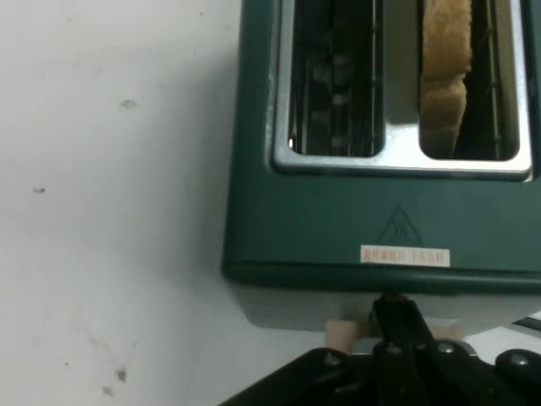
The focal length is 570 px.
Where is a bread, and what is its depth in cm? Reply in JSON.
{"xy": [446, 75], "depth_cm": 21.1}
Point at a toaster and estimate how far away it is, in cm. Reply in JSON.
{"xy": [314, 229], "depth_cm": 20.4}
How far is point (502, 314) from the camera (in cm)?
24.5
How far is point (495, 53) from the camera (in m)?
0.233
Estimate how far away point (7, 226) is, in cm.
36.6
